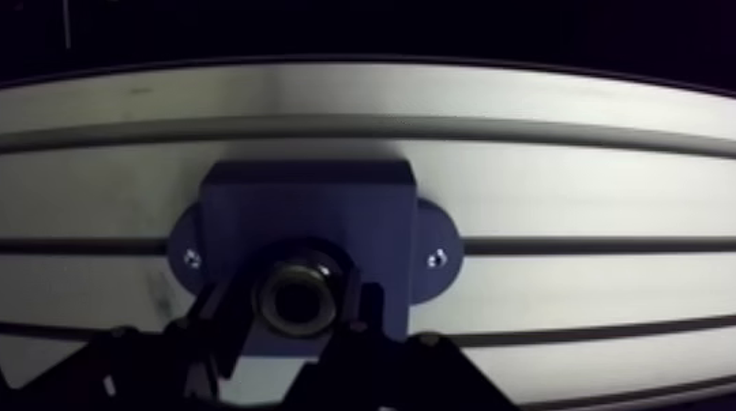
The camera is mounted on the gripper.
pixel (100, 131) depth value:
19.4 cm
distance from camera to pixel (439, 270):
20.5 cm
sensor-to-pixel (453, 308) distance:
22.6 cm
